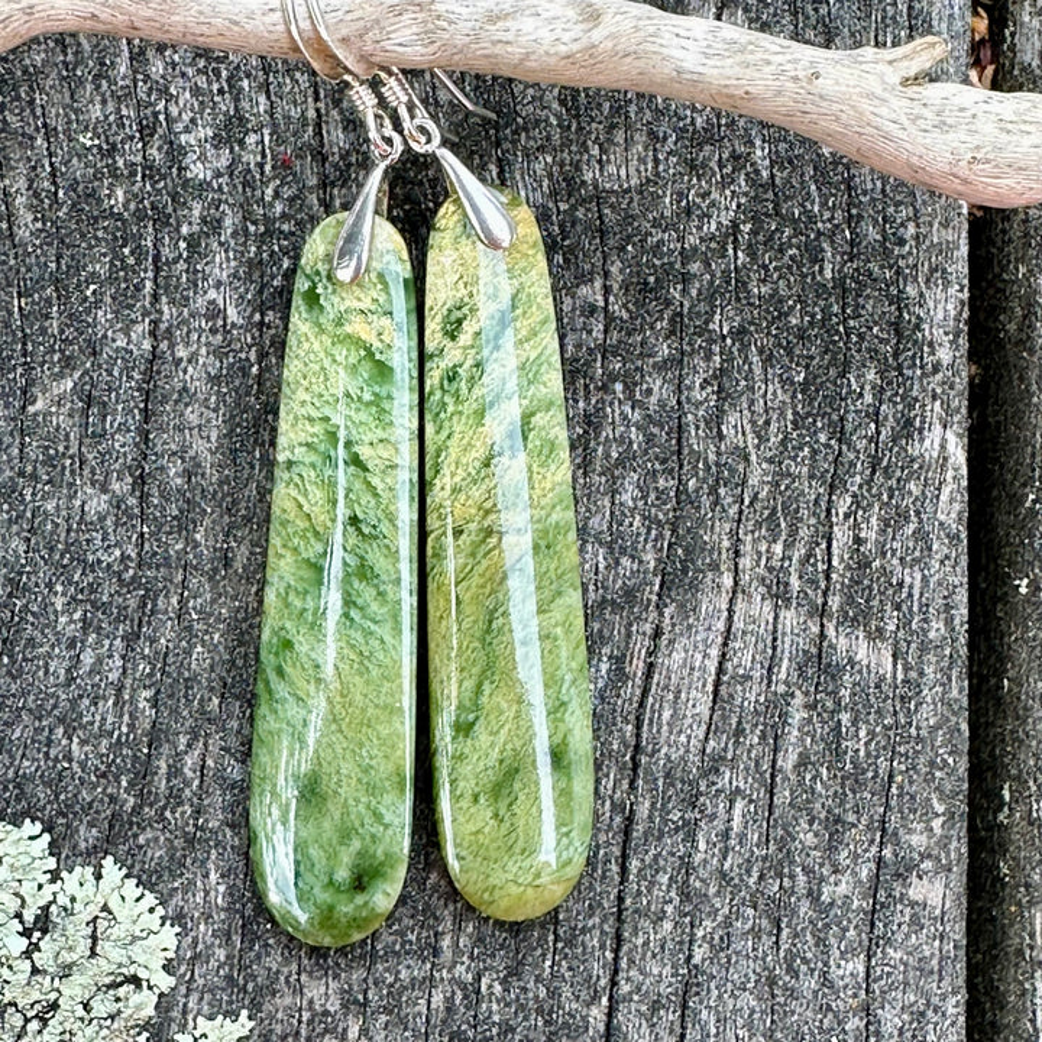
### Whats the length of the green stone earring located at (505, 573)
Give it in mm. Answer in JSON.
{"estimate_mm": 47}

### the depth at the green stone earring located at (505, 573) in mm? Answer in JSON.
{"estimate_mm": 153}

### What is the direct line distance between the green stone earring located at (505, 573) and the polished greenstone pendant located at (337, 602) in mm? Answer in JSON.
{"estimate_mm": 11}

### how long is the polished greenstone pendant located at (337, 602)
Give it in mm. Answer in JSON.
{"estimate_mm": 47}

